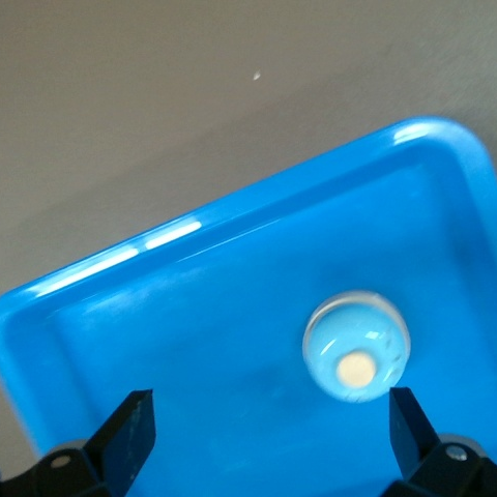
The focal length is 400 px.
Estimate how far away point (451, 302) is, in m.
0.246
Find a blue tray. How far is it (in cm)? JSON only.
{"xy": [172, 310], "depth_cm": 27.3}
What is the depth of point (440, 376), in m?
0.255
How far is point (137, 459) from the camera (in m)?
0.134
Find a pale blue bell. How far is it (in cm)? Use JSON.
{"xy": [357, 344], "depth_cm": 22.2}
